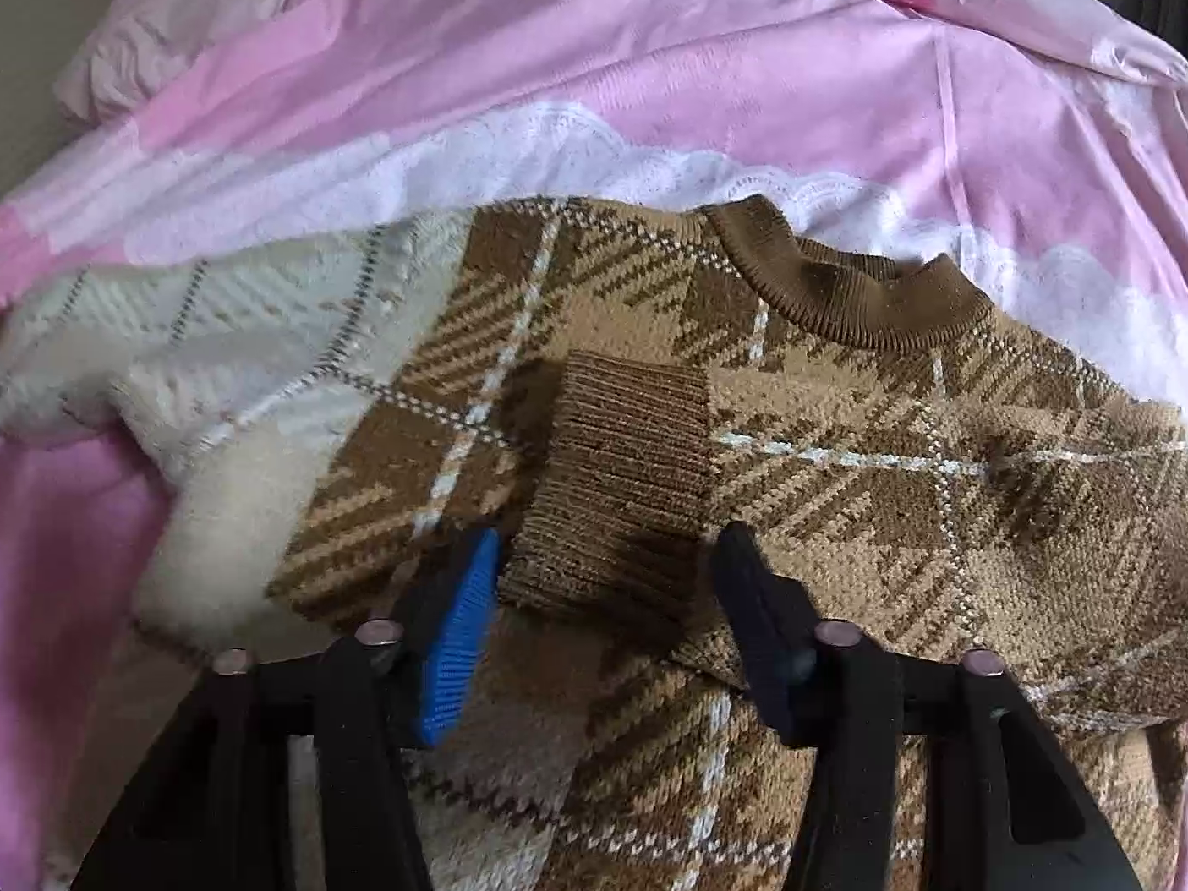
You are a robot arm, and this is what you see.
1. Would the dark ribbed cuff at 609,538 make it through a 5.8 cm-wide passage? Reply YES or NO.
YES.
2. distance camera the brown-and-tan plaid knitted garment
14.6 cm.
